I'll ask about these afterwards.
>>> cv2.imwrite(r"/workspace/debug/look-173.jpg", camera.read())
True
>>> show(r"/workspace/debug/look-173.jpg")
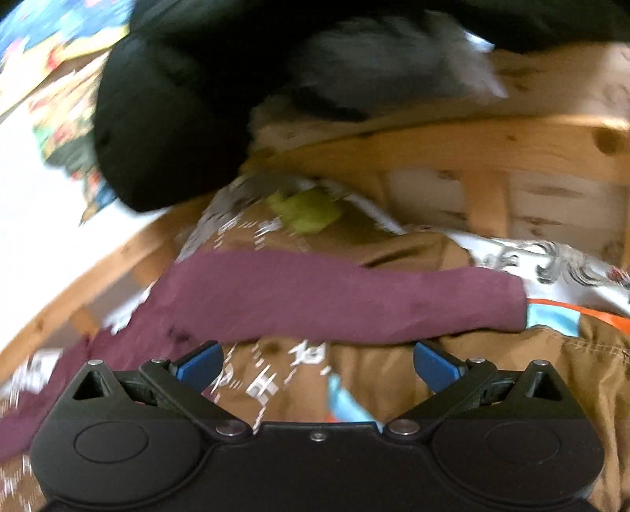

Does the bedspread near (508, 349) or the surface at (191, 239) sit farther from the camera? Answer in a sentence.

When the bedspread near (508, 349) and the surface at (191, 239) are compared by camera distance, the farther is the surface at (191, 239).

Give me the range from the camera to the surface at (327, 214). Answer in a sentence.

The distance between the camera and the surface at (327, 214) comes out to 390mm.

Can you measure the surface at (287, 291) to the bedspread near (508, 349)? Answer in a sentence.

As the crow flies, the surface at (287, 291) to the bedspread near (508, 349) is 210mm.

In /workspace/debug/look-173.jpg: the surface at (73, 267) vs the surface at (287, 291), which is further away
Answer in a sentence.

Between the surface at (73, 267) and the surface at (287, 291), the object deeper in the scene is the surface at (73, 267).

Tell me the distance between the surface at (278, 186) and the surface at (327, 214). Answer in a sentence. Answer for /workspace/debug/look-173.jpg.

The Euclidean distance from the surface at (278, 186) to the surface at (327, 214) measures 117mm.

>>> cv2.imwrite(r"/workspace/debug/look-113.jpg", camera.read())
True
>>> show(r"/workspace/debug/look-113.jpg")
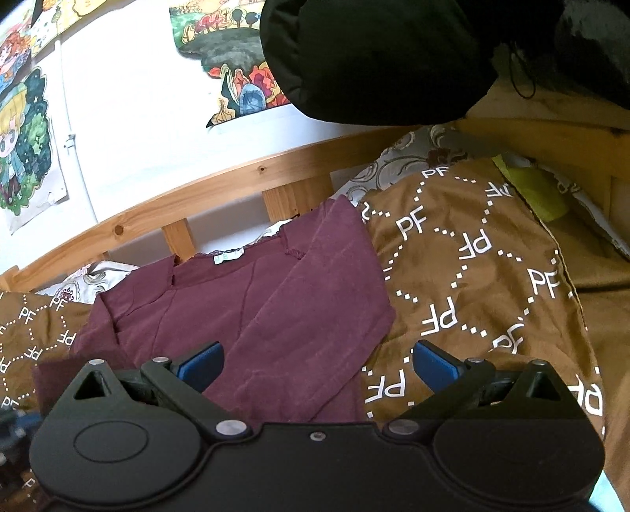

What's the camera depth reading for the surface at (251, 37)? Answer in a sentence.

The z-distance from the camera to the surface at (251, 37) is 412mm.

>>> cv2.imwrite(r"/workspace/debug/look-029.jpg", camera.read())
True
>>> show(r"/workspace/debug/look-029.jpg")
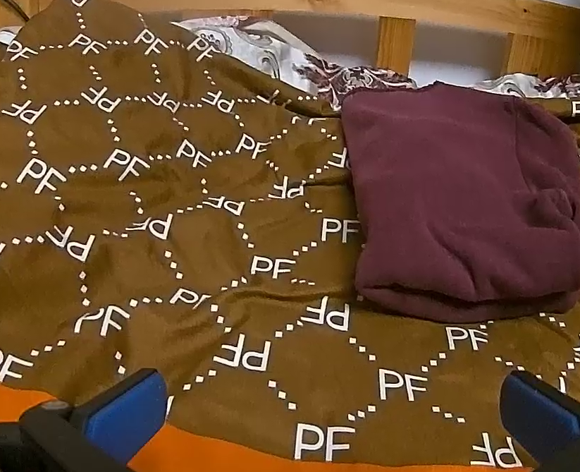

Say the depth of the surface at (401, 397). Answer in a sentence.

In camera coordinates, the surface at (401, 397) has a depth of 310mm.

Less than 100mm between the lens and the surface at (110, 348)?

No.

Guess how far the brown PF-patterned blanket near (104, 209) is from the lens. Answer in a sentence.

From the viewpoint of this photo, the brown PF-patterned blanket near (104, 209) is 382mm away.

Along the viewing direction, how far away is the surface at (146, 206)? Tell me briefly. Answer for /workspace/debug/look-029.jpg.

The surface at (146, 206) lies at roughly 419mm from the camera.

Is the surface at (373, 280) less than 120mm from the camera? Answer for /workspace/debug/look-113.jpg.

No.

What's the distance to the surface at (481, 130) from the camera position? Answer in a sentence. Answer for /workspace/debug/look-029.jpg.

Along the camera's viewing axis, the surface at (481, 130) is 465mm out.

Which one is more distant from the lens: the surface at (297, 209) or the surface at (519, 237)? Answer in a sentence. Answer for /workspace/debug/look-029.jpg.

Between the surface at (297, 209) and the surface at (519, 237), the more distant from the lens is the surface at (297, 209).

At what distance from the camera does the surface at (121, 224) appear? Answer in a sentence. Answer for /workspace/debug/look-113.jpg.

Along the camera's viewing axis, the surface at (121, 224) is 448mm out.

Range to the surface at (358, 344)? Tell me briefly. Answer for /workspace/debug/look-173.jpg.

The camera is separated from the surface at (358, 344) by 220mm.

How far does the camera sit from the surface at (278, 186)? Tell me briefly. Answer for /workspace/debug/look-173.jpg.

The camera is separated from the surface at (278, 186) by 455mm.

